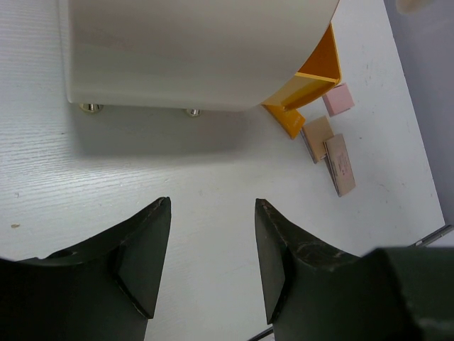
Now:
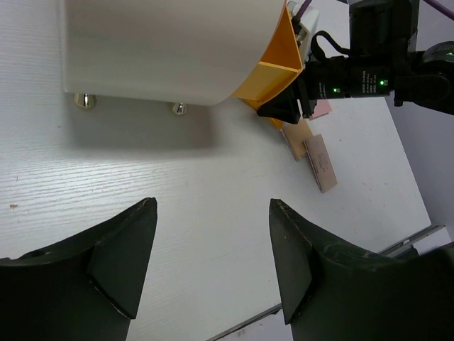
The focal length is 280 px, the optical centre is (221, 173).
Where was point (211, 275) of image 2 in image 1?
[224, 289]
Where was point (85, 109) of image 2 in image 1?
[91, 113]
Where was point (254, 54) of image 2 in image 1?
[290, 67]
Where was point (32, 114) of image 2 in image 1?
[33, 119]
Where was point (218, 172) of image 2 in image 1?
[234, 179]
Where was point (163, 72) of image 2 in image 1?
[183, 87]
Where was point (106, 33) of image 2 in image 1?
[118, 51]
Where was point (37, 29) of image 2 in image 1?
[34, 17]
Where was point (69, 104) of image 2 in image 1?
[72, 107]
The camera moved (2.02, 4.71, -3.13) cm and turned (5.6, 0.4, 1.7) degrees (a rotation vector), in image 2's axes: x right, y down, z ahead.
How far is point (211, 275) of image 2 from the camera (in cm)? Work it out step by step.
In image 1: (224, 289)
Lens distortion: small
Without the rotation = (224, 289) rotated by (-5.6, -0.4, -1.7) degrees = (226, 322)
Shift in y = 322 - 275 = 47 px
Pixels from centre = 322 - 173 = 149 px
Depth = (focal length * move down - pixels from centre * move ahead) / shift = (280 * 4.71 - 149 * (-3.13)) / 47 = (1318.8 - (-466.37)) / 47 = 1785.17 / 47 = 38.0 cm
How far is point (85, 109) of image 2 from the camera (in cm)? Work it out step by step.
In image 1: (91, 113)
Lens distortion: small
Without the rotation = (91, 113) rotated by (-5.6, -0.4, -1.7) degrees = (89, 145)
Shift in y = 145 - 109 = 36 px
Pixels from centre = 145 - 173 = -28 px
Depth = (focal length * move down - pixels from centre * move ahead) / shift = (280 * 4.71 - (-28) * (-3.13)) / 36 = (1318.8 - 87.64) / 36 = 1231.16 / 36 = 34.2 cm
